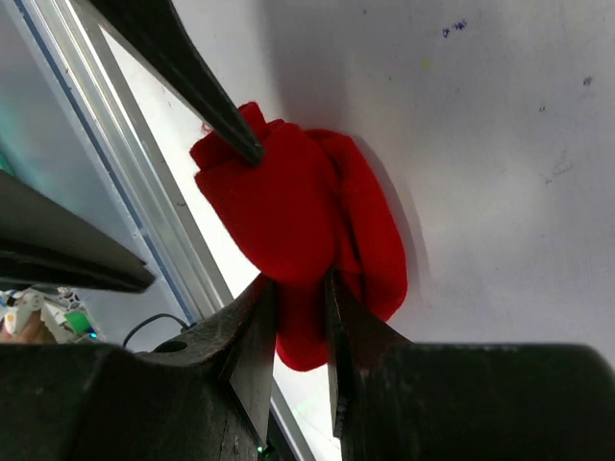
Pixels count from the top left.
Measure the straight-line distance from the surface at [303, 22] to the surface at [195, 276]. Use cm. They're about 19.5cm apart.
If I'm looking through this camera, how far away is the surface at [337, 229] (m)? Its depth is about 0.133m.
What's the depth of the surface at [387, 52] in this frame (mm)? Looks like 108mm.
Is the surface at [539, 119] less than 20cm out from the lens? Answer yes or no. yes
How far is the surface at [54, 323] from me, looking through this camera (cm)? The surface at [54, 323] sits about 71.1cm away.
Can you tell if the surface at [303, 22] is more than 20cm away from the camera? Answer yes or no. no
